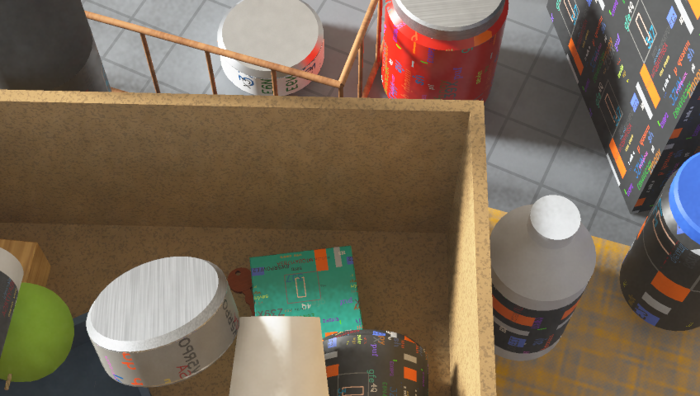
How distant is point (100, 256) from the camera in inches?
31.05

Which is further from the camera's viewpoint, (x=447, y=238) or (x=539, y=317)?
(x=447, y=238)

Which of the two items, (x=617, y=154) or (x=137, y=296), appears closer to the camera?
(x=137, y=296)

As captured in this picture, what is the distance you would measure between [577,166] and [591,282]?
100mm

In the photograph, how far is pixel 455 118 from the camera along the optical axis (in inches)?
25.97

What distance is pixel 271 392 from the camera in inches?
23.78

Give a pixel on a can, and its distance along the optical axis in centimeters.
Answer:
(163, 322), 59.8 centimeters

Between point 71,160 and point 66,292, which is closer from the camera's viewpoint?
point 71,160

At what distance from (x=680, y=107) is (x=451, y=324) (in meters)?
0.21

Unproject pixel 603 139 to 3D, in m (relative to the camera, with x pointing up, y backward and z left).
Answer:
(0.046, -0.835, -0.199)

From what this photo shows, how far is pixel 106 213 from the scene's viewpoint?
2.572ft

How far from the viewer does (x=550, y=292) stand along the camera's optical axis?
657mm

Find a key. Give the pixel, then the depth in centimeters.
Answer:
[242, 285], 77.5 centimeters

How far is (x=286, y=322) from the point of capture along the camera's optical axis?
615 millimetres

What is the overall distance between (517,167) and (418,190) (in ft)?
0.41

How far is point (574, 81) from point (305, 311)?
0.31 metres

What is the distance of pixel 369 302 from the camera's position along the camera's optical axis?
0.77 meters

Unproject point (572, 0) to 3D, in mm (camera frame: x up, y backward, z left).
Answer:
(156, -842, -176)

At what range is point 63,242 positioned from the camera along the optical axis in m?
0.79
